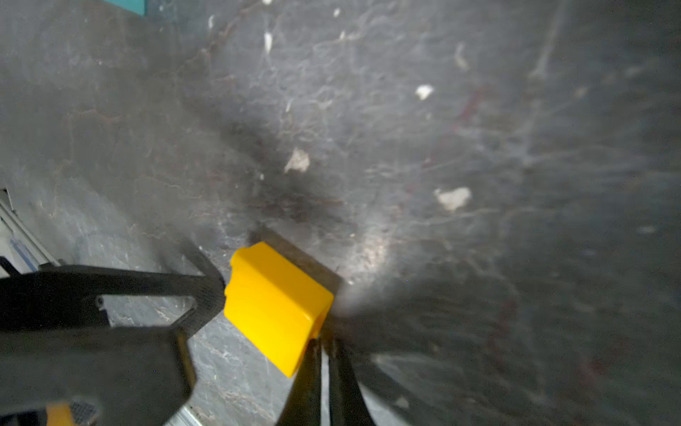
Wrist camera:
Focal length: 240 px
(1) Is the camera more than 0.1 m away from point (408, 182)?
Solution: no
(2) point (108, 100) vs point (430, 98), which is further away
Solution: point (108, 100)
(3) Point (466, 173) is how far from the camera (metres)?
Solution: 0.062
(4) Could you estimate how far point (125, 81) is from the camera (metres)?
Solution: 0.128
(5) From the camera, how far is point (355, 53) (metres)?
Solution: 0.069
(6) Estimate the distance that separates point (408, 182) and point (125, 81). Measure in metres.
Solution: 0.156
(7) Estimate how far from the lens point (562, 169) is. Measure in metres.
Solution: 0.053
